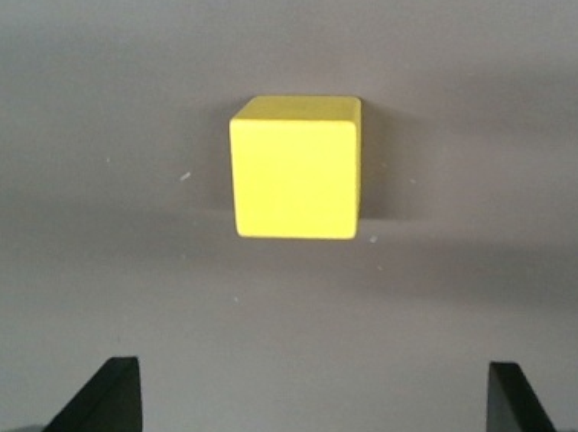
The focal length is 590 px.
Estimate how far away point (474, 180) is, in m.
0.279
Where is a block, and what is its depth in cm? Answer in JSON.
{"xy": [295, 144], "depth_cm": 23.3}
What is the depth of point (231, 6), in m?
0.261
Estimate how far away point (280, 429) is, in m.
0.334
